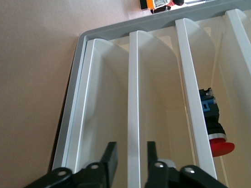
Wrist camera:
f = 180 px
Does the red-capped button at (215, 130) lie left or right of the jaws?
Pretty sure it's right.
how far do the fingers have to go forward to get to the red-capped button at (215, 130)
Around 0.033 m forward.
